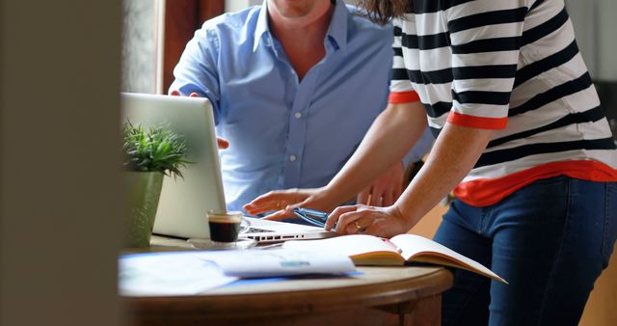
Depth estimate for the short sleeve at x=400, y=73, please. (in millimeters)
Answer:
2717 millimeters
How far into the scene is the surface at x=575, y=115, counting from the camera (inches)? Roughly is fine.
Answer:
94 inches
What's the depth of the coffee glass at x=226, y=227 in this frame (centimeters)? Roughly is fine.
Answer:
223 centimeters
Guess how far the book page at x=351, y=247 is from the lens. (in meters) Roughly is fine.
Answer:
2.13 meters
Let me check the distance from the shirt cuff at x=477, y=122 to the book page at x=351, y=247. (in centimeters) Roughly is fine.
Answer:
36 centimeters
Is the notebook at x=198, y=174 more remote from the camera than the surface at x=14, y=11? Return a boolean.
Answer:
true
